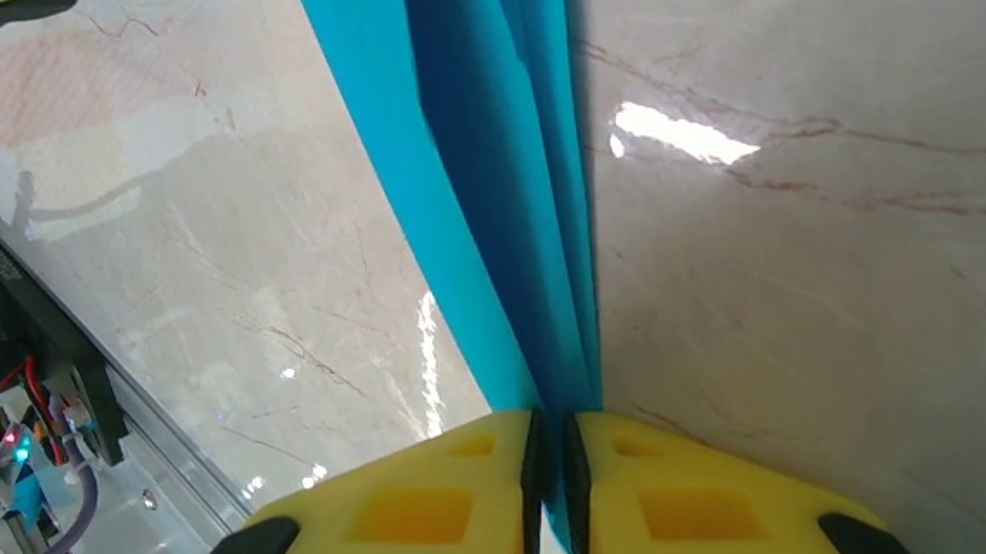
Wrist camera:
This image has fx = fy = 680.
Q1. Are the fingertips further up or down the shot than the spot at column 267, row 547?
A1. up

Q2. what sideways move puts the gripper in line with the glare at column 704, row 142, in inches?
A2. right 0.5

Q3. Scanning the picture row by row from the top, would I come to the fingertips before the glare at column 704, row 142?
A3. no

